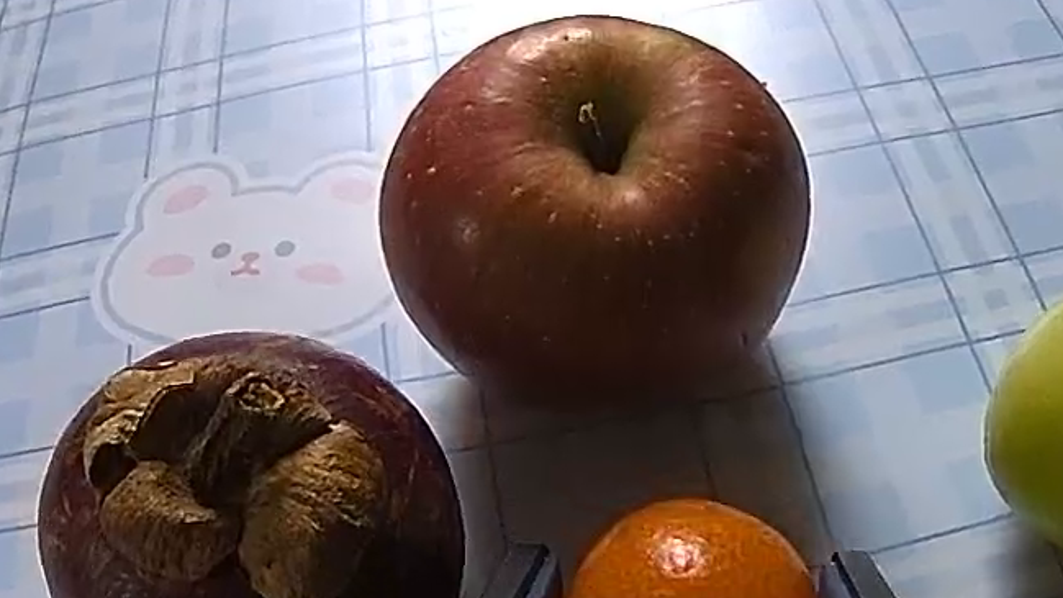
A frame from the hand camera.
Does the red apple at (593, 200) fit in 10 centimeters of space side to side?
Yes

